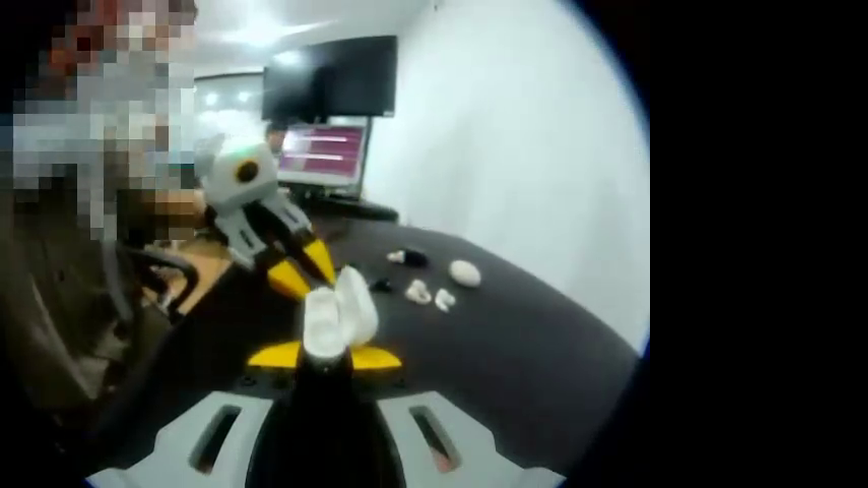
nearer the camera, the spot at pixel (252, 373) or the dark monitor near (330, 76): The spot at pixel (252, 373).
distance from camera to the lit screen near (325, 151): 31.7 inches.
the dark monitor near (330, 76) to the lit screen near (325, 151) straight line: 13.1 inches.
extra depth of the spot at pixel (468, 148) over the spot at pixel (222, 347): 23.1 inches.
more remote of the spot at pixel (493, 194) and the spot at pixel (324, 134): The spot at pixel (324, 134).
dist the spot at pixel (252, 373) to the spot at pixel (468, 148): 39.7 inches.
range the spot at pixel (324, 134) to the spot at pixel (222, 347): 34.2 inches.
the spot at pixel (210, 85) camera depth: 77.4 inches.
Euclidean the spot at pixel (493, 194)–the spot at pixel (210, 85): 125.0 inches.
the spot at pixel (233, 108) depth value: 83.9 inches.
